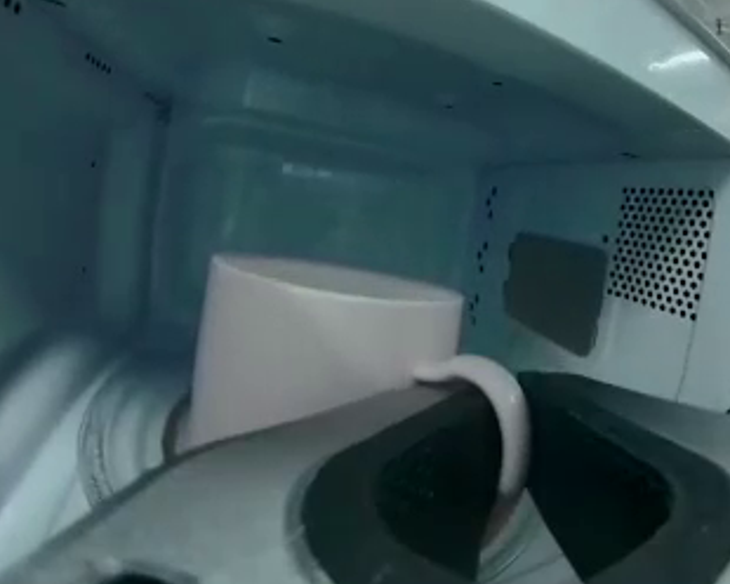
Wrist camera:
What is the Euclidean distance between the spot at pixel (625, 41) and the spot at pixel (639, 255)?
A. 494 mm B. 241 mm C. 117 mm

C

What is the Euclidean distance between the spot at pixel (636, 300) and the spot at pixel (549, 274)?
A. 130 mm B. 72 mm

B

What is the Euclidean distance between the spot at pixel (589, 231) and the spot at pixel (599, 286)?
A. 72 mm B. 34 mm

B

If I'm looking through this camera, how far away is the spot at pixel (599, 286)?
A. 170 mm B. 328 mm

A

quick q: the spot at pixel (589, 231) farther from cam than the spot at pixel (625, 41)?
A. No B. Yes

B

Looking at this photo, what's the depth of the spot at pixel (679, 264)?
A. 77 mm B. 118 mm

B

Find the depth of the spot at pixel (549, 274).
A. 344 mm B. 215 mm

B

